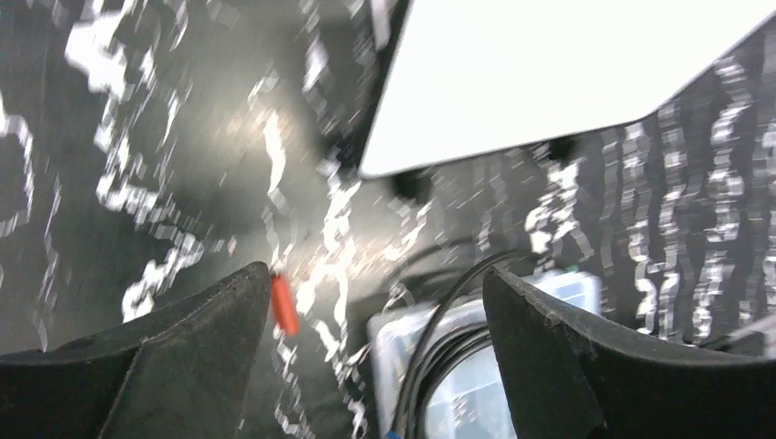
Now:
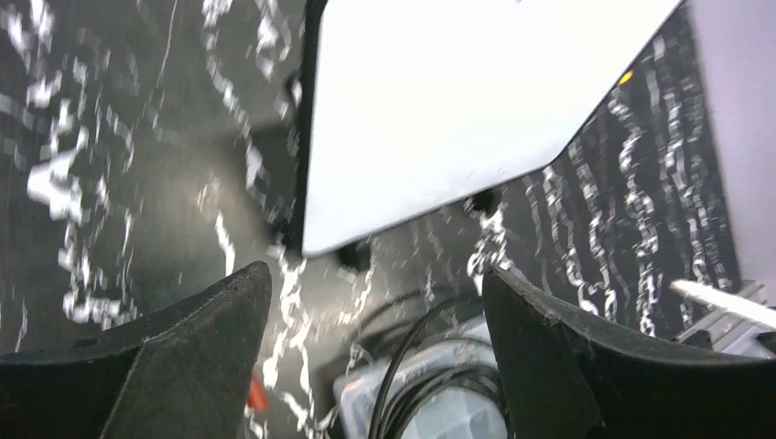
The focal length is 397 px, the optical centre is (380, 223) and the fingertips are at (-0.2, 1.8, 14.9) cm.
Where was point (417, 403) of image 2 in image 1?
[459, 355]
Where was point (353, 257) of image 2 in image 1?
[411, 186]
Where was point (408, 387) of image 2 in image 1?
[451, 336]
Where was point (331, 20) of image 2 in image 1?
out of view
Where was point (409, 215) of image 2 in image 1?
[476, 152]
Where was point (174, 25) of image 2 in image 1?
out of view
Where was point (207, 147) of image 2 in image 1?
[266, 35]
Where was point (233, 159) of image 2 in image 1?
[293, 55]
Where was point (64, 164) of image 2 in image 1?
[108, 27]
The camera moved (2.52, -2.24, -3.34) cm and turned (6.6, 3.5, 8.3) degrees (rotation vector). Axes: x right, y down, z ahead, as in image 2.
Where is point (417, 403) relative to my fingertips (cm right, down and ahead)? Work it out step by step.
Match in image 1: (459, 355)
Lens distortion: small
Without the rotation = (459, 355) rotated by (-6.6, -3.5, -8.3) degrees = (459, 394)
Disparity in x = 459 - 417 = 42 px
Pixels from centre = 459 - 380 = 79 px
Depth = (focal length * move right - pixels from centre * move ahead) / disparity = (397 * 2.52 - 79 * (-3.34)) / 42 = (1000.44 - (-263.86)) / 42 = 1264.3 / 42 = 30.1 cm
Right of the camera = (x - centre x) * depth / focal length = (417 - 380) * 30.1 / 397 = 2.8 cm
Down from the camera = (y - centre y) * depth / focal length = (403 - 223) * 30.1 / 397 = 13.6 cm
Offset = (right, down, depth) - fingertips = (2.8, 13.6, 30.1) - (-0.2, 1.8, 14.9) = (3.0, 11.8, 15.2) cm
Between the fingers? no
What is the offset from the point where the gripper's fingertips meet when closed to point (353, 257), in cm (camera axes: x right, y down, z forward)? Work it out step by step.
Match in image 1: (411, 186)
Lens distortion: small
Without the rotation = (411, 186) rotated by (-6.6, -3.5, -8.3) degrees = (384, 229)
Disparity in x = 384 - 353 = 31 px
Pixels from centre = 384 - 380 = 4 px
Depth = (focal length * move right - pixels from centre * move ahead) / disparity = (397 * 2.52 - 4 * (-3.34)) / 31 = (1000.44 - (-13.36)) / 31 = 1013.8 / 31 = 32.7 cm
Right of the camera = (x - centre x) * depth / focal length = (353 - 380) * 32.7 / 397 = -2.2 cm
Down from the camera = (y - centre y) * depth / focal length = (257 - 223) * 32.7 / 397 = 2.8 cm
Offset = (right, down, depth) - fingertips = (-2.2, 2.8, 32.7) - (-0.2, 1.8, 14.9) = (-2.0, 1.0, 17.8) cm
Between the fingers? no
